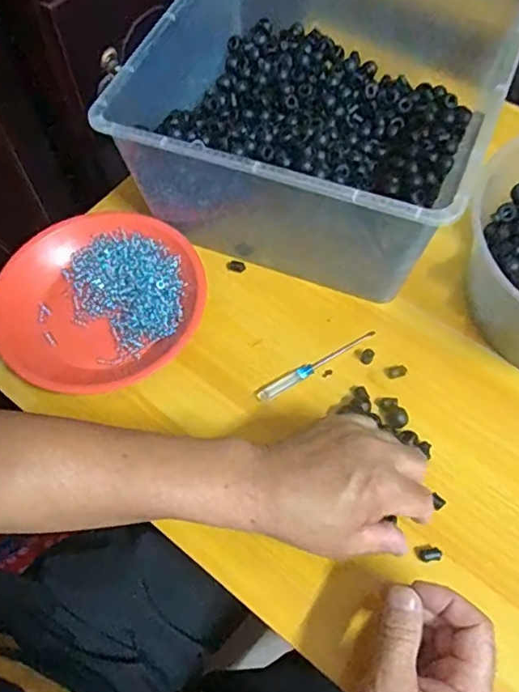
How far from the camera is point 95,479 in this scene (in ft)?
1.113

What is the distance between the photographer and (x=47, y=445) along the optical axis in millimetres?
343

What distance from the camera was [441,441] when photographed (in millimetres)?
472

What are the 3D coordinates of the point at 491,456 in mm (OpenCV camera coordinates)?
(191, 92, 471)

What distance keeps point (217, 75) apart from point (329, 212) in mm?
273

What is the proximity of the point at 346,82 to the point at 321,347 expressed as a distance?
321mm

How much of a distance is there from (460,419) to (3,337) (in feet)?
1.391

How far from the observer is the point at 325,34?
65.0 centimetres

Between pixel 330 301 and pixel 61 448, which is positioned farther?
pixel 330 301

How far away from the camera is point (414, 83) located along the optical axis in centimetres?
64.9

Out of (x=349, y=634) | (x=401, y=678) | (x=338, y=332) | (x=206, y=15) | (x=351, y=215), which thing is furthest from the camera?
(x=206, y=15)

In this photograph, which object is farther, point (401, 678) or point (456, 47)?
point (456, 47)

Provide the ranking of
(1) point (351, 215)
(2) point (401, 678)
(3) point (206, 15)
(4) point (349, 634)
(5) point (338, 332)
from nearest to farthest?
(2) point (401, 678) → (4) point (349, 634) → (1) point (351, 215) → (5) point (338, 332) → (3) point (206, 15)

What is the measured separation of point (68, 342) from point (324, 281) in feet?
0.832

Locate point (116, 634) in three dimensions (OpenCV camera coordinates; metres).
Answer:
(-0.120, 0.243, 0.452)

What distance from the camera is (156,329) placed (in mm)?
521

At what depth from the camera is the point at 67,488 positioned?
1.109 feet

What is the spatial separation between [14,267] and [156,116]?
0.657ft

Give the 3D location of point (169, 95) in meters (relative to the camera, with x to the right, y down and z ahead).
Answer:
(-0.088, -0.242, 0.563)

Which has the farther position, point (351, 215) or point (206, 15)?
point (206, 15)

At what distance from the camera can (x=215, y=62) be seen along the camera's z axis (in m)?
0.635

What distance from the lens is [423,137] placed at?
23.63 inches

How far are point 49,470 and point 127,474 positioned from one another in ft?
0.155
